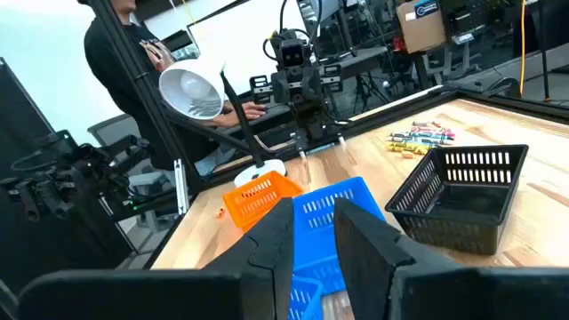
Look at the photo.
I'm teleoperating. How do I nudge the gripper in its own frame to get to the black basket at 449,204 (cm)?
Right 20 cm, down 13 cm, forward 23 cm.

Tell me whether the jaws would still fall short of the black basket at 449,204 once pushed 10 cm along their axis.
Yes.

